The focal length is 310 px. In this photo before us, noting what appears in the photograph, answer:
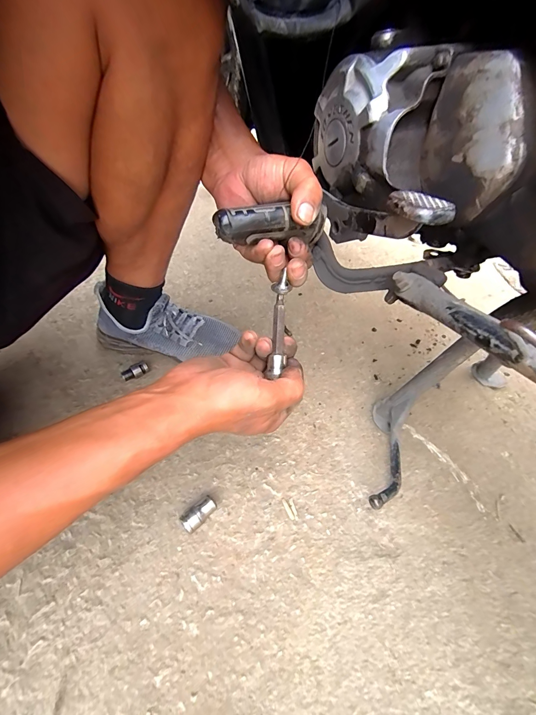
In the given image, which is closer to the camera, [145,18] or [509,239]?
[145,18]

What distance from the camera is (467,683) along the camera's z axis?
0.867 feet

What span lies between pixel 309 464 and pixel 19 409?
1.380 ft

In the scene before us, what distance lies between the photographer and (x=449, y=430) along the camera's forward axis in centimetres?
43.6

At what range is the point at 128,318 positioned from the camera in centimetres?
46.5

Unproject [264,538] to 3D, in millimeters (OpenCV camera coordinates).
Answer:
(-4, 199, 345)

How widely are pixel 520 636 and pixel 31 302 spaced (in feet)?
1.90

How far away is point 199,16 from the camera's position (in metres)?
0.20

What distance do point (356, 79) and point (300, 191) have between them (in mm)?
111

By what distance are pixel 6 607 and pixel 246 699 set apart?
0.783 feet

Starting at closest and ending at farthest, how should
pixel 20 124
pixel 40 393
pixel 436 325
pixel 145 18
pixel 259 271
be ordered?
1. pixel 145 18
2. pixel 20 124
3. pixel 40 393
4. pixel 436 325
5. pixel 259 271

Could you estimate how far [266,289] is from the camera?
2.186ft

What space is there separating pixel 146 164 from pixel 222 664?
1.419 ft

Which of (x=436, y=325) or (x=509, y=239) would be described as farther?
(x=436, y=325)

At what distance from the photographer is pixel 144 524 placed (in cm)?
35.2

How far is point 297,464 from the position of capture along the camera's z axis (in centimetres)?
40.3

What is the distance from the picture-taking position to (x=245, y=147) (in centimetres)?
30.1

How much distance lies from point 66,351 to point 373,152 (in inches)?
21.21

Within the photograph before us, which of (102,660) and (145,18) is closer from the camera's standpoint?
(145,18)

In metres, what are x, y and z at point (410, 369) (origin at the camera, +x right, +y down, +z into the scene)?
(0.235, 0.019, 0.516)

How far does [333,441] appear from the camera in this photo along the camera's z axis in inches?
16.72

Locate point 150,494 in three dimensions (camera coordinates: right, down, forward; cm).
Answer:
(-14.0, 16.4, 37.4)

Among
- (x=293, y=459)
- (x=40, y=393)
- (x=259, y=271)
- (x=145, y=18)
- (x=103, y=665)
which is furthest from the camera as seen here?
(x=259, y=271)
